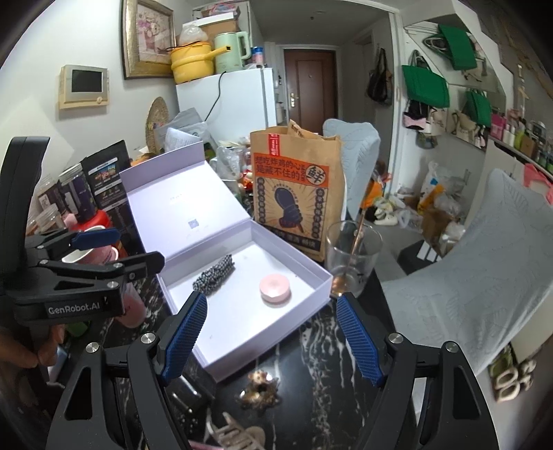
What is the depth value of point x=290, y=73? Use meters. 2.901 m
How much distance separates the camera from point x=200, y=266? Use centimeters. 40.9 cm
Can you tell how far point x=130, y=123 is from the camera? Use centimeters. 64.7 cm
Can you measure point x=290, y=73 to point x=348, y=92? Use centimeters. 109.4 cm
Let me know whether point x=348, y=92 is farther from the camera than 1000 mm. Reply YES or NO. YES
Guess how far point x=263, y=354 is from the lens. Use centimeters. 26.7 cm
